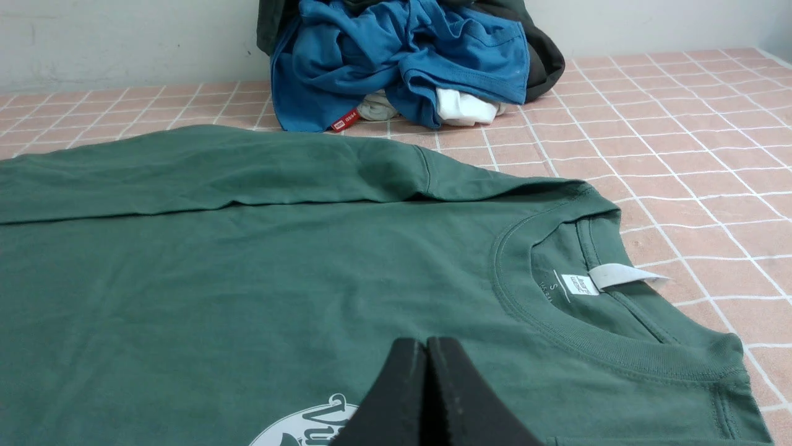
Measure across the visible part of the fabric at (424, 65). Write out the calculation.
Actual size ≈ 26.2 cm
Opposite edges: (271, 65), (526, 65)
Size in pixels = 526 - 271 = 255 px
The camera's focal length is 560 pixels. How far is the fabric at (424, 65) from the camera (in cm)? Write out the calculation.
Distance from the camera = focal length * actual size / size in pixels = 560 * 26.2 / 255 = 57.5 cm
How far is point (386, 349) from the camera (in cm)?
32.5
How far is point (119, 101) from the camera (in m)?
0.703
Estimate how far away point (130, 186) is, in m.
0.481
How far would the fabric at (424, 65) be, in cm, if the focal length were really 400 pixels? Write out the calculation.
Distance from the camera = focal length * actual size / size in pixels = 400 * 26.2 / 255 = 41.1 cm
